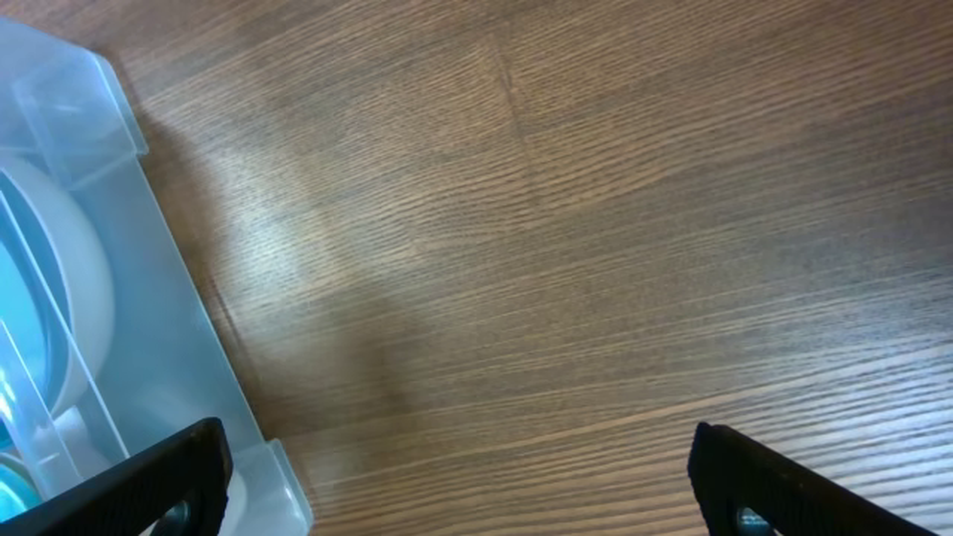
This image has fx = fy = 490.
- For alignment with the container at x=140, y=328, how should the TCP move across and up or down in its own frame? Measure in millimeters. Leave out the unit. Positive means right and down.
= [-186, 72]
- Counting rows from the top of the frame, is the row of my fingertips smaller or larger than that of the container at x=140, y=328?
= Larger.
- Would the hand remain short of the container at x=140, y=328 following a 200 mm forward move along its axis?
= No.
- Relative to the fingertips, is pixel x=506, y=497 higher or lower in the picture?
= Lower.
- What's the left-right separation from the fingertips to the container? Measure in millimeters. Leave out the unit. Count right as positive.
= -186
